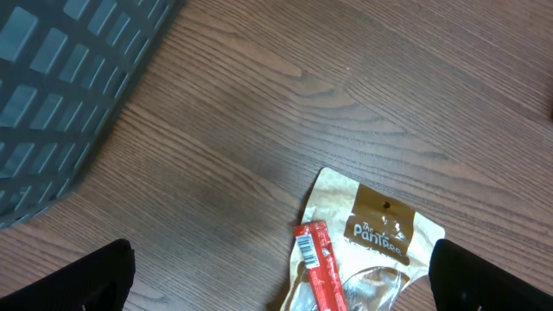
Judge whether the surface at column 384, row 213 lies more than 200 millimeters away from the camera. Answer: yes
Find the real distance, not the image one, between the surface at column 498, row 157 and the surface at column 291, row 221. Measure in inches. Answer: About 9.6 inches, straight-line.
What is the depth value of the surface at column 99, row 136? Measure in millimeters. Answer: 270 millimeters from the camera.
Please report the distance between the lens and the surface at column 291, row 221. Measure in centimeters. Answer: Estimated at 30.3 centimeters.
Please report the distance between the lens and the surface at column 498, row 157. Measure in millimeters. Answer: Depth: 312 millimeters.
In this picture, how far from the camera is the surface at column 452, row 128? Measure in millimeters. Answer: Looks like 310 millimeters.
